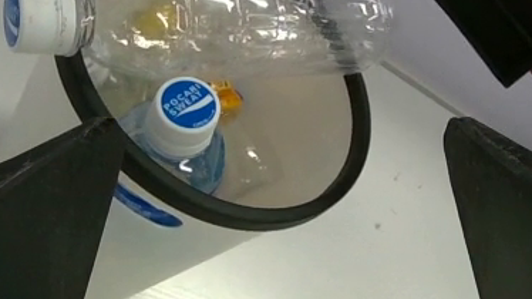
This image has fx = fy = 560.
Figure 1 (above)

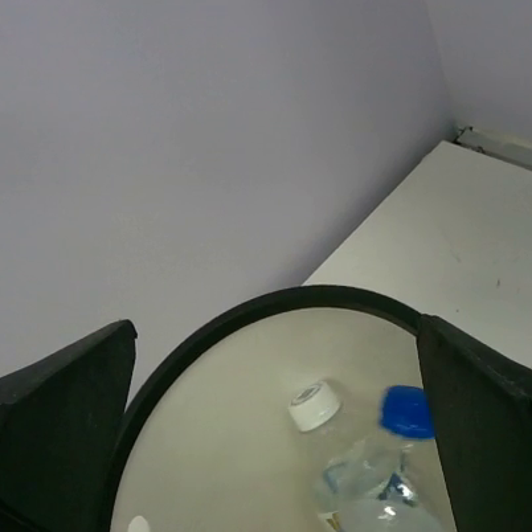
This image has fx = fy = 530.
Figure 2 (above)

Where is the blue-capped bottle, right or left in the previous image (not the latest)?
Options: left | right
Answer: left
